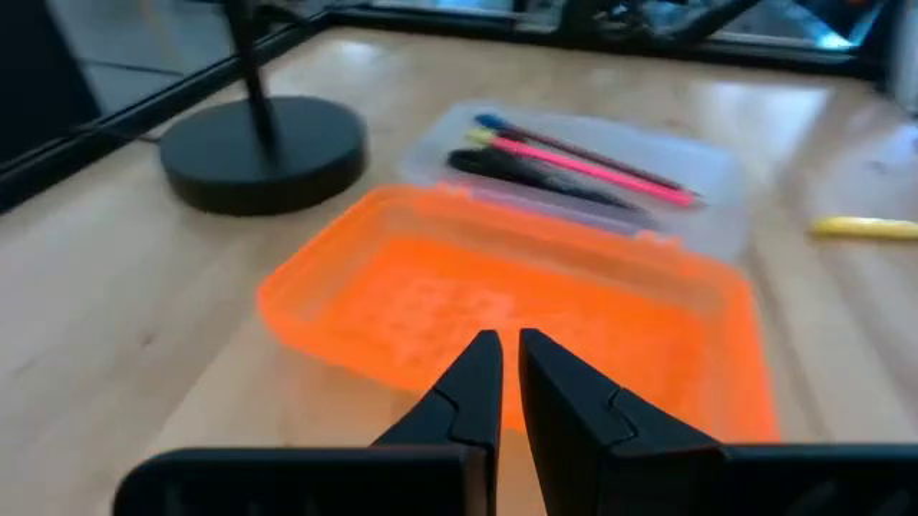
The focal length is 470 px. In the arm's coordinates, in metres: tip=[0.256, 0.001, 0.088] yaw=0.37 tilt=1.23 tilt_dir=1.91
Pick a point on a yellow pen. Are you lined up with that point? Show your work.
Yellow pen: at (834, 227)
Going straight down, the gripper lands: below the image
Error right in the image ≈ 0.255 m
Error up in the image ≈ 0.192 m
Image right, in the arm's axes = (cos(yaw), sin(yaw)) = (cos(0.37), sin(0.37)) = (0.932, 0.362)
Image up, in the arm's axes = (-sin(yaw), cos(yaw)) = (-0.362, 0.932)
Move = error right · image right + error up · image up = 0.255 · (0.932, 0.362) + 0.192 · (-0.362, 0.932) = (0.168, 0.271) m
Goal = tip + move = (0.256, 0.001) + (0.168, 0.271) = (0.424, 0.272) m
Distance to move = √(0.168² + 0.271²) = 0.319 m
Lined up (within 0.02 m)? 0.319 ≥ 0.02, so no
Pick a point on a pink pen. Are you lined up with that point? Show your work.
Pink pen: at (680, 198)
Going straight down, the gripper lands: below the image
Error right in the image ≈ 0.155 m
Error up in the image ≈ 0.221 m
Image right, in the arm's axes = (cos(yaw), sin(yaw)) = (cos(0.37), sin(0.37)) = (0.932, 0.362)
Image up, in the arm's axes = (-sin(yaw), cos(yaw)) = (-0.362, 0.932)
Move = error right · image right + error up · image up = 0.155 · (0.932, 0.362) + 0.221 · (-0.362, 0.932) = (0.064, 0.262) m
Goal = tip + move = (0.256, 0.001) + (0.064, 0.262) = (0.320, 0.263) m
Distance to move = √(0.064² + 0.262²) = 0.270 m
Lined up (within 0.02 m)? 0.270 ≥ 0.02, so no
